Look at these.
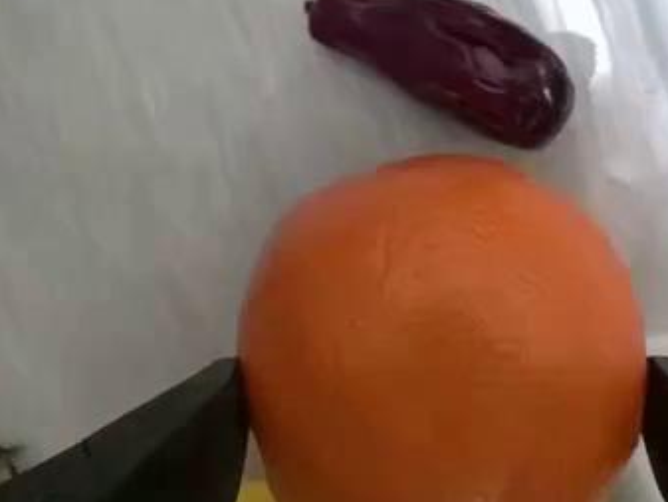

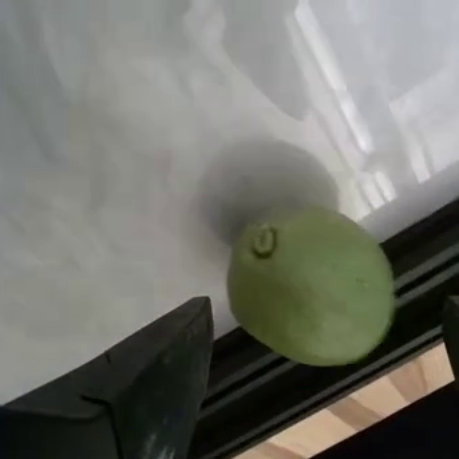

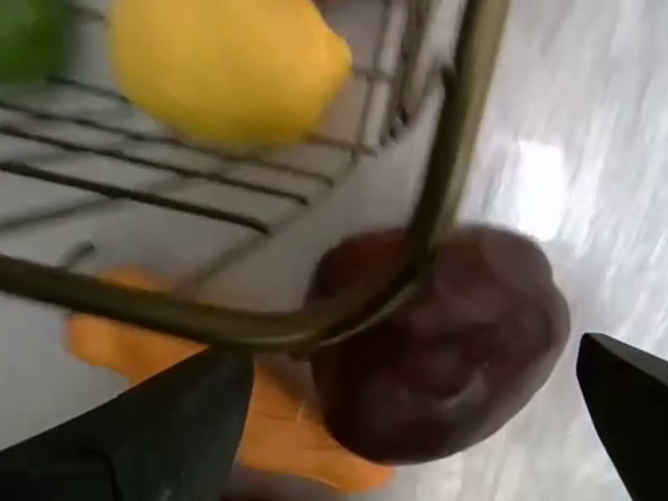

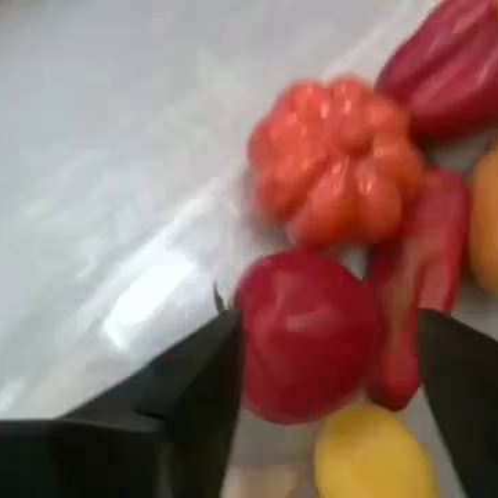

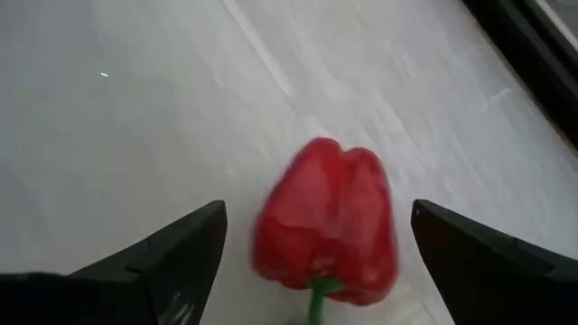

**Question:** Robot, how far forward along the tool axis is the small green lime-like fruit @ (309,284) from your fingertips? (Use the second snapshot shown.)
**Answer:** 1.3 cm.

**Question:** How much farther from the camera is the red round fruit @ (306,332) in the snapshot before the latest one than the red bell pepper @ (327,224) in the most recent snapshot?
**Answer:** 3.8 cm.

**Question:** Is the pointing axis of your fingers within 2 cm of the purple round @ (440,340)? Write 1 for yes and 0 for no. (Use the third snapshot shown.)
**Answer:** 1

